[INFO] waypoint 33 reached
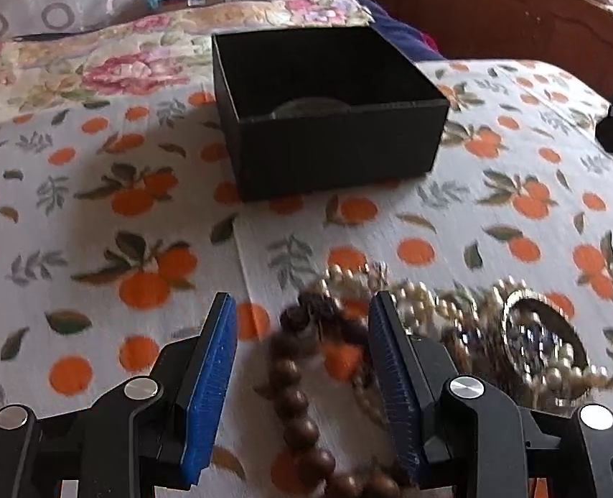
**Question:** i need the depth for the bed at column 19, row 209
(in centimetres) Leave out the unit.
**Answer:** 24.0

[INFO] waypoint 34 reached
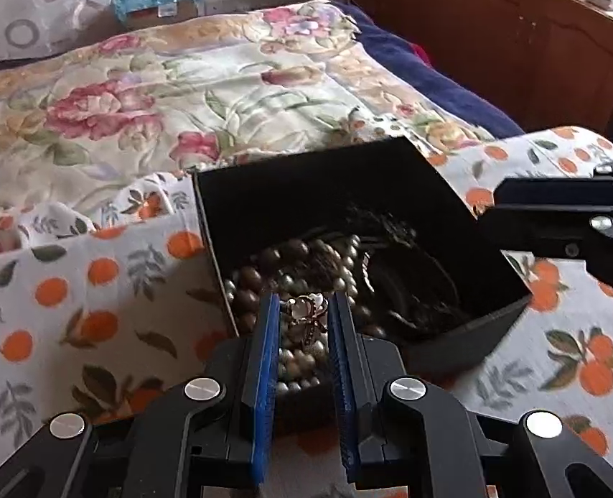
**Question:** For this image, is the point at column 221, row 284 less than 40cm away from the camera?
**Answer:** yes

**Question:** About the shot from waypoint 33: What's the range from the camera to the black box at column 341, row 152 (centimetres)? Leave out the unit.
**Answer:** 24.5

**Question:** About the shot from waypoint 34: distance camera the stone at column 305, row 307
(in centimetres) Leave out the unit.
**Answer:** 20.3

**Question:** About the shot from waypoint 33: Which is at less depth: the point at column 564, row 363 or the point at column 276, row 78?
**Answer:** point at column 564, row 363

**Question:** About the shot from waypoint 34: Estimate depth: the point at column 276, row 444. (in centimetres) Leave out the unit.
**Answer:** 18.9

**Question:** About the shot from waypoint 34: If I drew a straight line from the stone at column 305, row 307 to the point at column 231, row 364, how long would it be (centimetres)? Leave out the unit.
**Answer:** 10.7

